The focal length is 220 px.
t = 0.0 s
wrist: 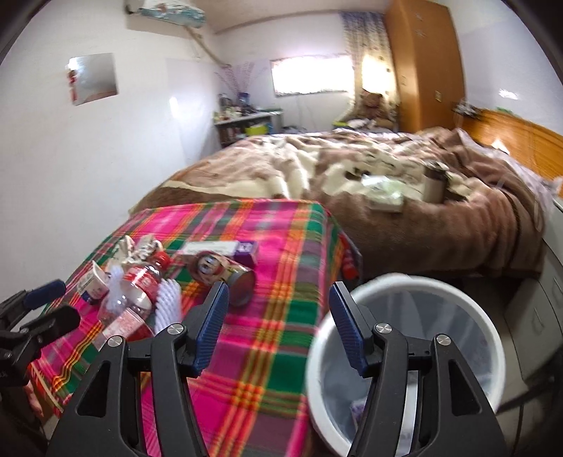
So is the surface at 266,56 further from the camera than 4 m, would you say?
nope

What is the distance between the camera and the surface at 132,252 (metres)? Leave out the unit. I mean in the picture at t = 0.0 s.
0.348

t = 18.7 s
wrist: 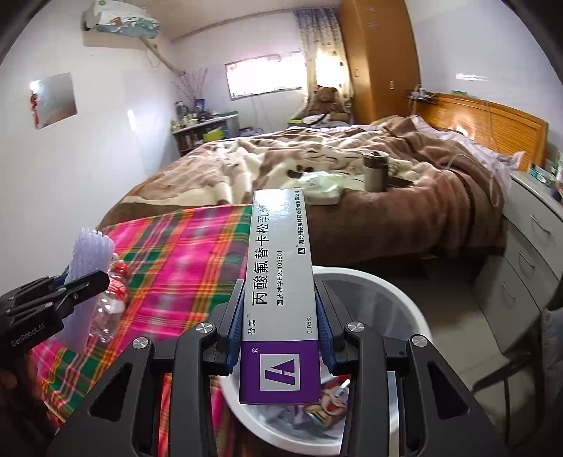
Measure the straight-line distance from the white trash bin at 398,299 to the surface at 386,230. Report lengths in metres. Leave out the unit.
0.350

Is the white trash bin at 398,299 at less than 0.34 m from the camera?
yep

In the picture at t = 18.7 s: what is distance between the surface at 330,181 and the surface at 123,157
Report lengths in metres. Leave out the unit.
1.756

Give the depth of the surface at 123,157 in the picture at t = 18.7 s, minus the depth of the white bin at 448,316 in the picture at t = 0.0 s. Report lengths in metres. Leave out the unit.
1.223

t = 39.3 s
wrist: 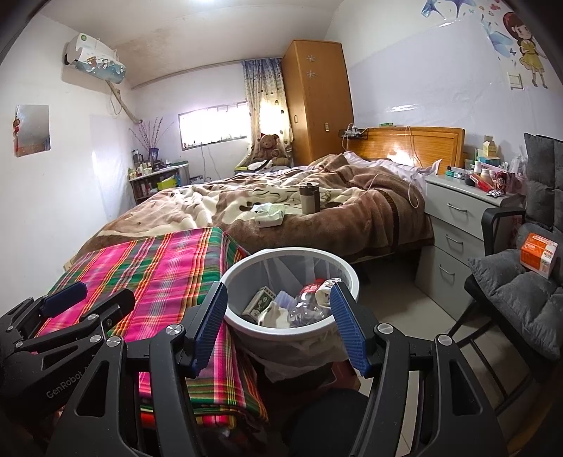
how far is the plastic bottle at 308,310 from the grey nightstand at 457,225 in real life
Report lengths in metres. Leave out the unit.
0.738

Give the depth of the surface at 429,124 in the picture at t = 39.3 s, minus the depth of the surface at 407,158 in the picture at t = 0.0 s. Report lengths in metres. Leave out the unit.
0.358

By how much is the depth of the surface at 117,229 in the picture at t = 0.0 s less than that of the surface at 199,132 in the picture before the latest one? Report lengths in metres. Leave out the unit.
1.760

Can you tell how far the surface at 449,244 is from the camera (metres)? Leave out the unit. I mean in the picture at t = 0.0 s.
0.445

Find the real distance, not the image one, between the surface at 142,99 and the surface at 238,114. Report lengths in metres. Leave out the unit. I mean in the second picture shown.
1.202

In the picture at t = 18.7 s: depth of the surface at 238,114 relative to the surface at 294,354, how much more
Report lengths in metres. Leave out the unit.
2.291

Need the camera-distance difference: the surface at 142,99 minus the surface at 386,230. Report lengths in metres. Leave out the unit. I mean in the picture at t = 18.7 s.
1.002

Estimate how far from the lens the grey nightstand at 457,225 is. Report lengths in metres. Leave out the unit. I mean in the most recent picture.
0.627

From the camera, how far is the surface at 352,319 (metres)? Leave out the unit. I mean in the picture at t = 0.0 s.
0.082

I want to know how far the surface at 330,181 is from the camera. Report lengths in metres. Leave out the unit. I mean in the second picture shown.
0.598

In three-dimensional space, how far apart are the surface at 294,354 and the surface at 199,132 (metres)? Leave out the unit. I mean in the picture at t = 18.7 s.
2.697

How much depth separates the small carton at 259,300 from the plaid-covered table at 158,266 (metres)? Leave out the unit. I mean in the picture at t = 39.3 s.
0.061

